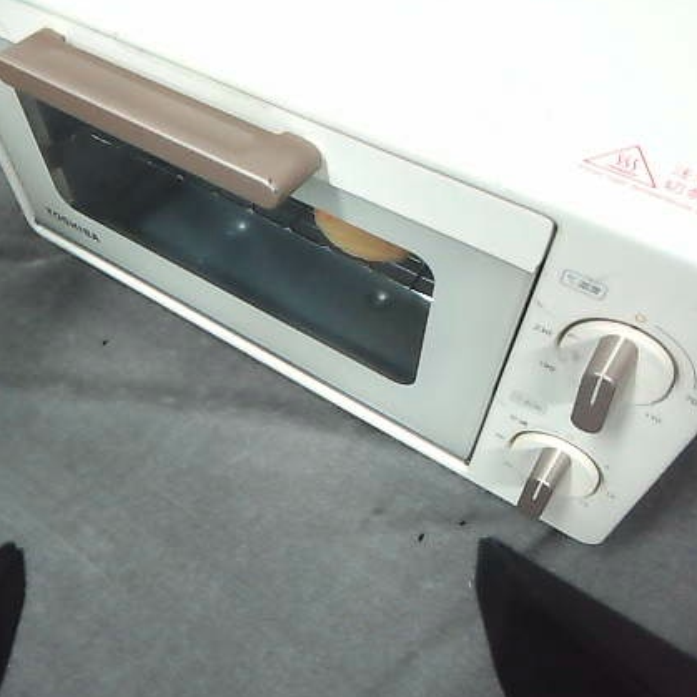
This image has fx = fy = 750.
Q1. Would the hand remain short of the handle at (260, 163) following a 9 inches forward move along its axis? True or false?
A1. False

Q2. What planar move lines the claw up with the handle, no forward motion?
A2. 0.1 inches to the right, 2.0 inches up

